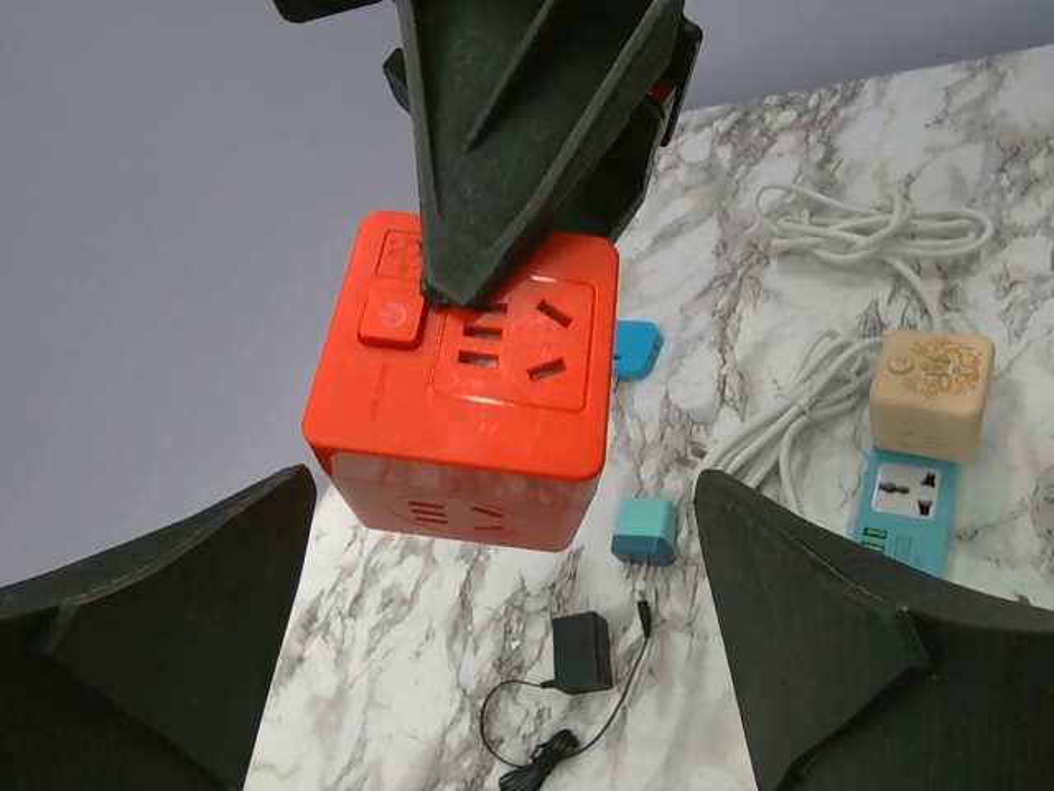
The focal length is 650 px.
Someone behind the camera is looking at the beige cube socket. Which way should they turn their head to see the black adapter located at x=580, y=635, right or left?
left
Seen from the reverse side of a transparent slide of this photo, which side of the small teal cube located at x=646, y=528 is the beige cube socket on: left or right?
left
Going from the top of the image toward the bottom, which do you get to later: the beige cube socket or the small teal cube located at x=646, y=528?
the small teal cube
